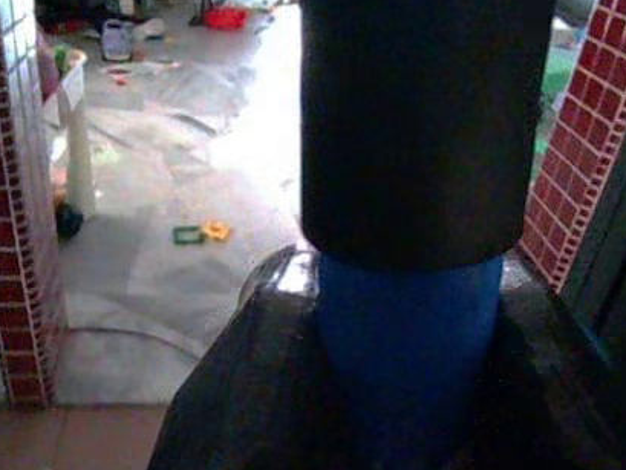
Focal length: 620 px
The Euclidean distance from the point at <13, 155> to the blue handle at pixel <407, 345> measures 879 mm.
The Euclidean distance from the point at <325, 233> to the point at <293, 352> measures 13 mm.
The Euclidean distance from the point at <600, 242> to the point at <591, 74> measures 296 mm.
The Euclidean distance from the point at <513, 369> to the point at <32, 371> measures 1093 mm.
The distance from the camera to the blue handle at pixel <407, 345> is 62 mm.
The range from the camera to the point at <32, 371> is 1025 mm.
